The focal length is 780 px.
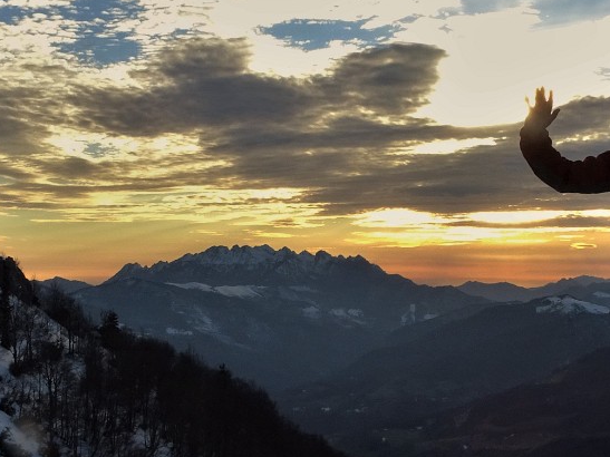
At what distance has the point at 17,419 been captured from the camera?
5675 centimetres

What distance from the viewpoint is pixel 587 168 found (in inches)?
251

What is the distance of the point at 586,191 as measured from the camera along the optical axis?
20.9 feet

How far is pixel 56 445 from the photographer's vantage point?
63701 millimetres
